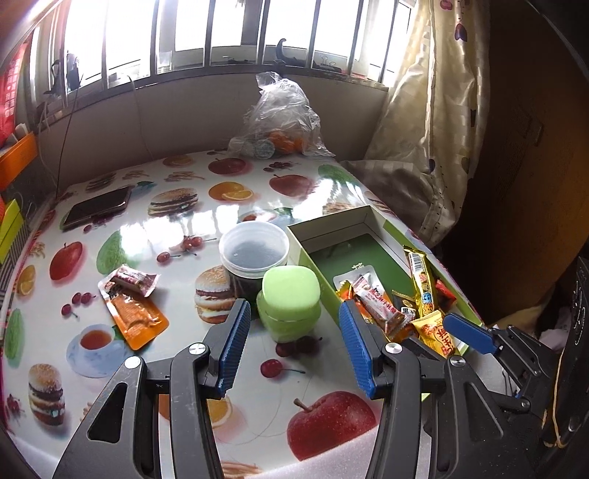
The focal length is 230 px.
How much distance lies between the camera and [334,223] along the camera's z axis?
0.31m

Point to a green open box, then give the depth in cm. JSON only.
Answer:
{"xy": [333, 224], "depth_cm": 31.3}

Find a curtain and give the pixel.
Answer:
[423, 122]

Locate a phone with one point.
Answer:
[98, 207]

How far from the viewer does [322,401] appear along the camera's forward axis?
0.17m

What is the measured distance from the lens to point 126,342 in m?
0.18

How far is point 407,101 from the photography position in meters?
0.56

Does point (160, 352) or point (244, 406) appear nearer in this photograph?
point (244, 406)

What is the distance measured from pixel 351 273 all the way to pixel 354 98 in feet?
2.01

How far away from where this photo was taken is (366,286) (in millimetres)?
234

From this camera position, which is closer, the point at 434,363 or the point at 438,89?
the point at 434,363

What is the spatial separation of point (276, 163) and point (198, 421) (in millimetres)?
501

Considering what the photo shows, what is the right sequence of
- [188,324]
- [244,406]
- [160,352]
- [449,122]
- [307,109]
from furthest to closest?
[449,122] > [307,109] > [188,324] > [160,352] > [244,406]

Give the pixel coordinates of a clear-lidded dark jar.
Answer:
[254,248]

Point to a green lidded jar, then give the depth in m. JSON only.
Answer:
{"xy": [289, 300], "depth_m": 0.174}

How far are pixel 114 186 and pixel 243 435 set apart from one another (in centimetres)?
52.0

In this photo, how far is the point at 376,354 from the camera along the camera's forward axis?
0.07 meters

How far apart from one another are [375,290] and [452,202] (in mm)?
555

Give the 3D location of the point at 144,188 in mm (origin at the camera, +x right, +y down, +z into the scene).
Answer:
(-303, -121, 378)

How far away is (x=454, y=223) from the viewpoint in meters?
0.56

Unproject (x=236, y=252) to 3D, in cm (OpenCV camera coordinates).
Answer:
(-5.3, 0.5, 20.9)

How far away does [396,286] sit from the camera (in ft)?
0.89
